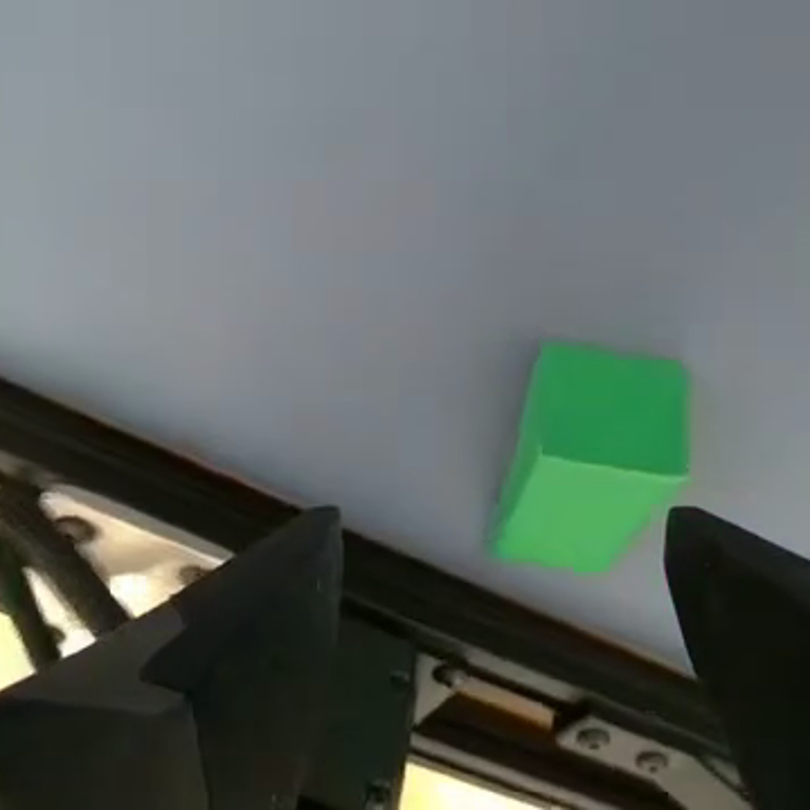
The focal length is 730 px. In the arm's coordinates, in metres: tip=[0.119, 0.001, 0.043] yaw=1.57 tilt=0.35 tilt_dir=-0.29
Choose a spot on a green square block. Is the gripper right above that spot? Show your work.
Green square block: pixel (601, 457)
Where the gripper would land: (516, 338)
Gap right in the picture ≈ 0.018 m
Gap up in the picture ≈ -0.013 m
Picture right, in the arm's axes = (cos(yaw), sin(yaw)) = (cos(1.57), sin(1.57)) = (0.001, 1.000)
Picture up, in the arm's axes = (-sin(yaw), cos(yaw)) = (-1.000, 0.001)
Move = gap right · picture right + gap up · picture up = 0.018 · (0.001, 1.000) + (-0.013) · (-1.000, 0.001) = (0.013, 0.018) m
Target = tip + move = (0.119, 0.001) + (0.013, 0.018) = (0.132, 0.019) m
Distance to move = √(0.013² + 0.018²) = 0.022 m
Lined up (within 0.02 m)? 0.022 ≥ 0.02, so no
